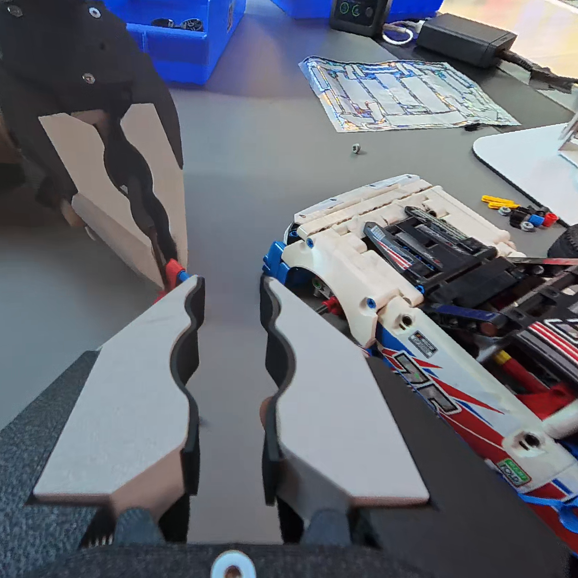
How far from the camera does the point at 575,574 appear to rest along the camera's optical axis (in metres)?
0.158

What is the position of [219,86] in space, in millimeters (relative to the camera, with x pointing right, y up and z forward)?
(-84, 221, 424)

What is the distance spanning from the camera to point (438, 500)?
0.212 feet

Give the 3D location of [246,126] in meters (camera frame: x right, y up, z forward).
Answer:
(-0.047, 0.155, 0.372)

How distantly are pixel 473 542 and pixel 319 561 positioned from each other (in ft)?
0.084

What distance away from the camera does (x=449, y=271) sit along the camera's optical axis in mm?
201

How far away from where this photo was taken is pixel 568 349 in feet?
0.499

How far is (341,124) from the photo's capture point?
39.8 centimetres

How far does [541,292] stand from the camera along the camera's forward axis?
0.175 metres

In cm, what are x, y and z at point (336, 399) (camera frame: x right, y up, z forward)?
(0.9, -2.5, 8.2)

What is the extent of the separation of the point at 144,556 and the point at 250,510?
125 mm

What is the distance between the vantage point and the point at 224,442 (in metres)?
0.173

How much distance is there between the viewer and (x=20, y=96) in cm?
17.0

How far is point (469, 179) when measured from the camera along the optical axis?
36.1 centimetres
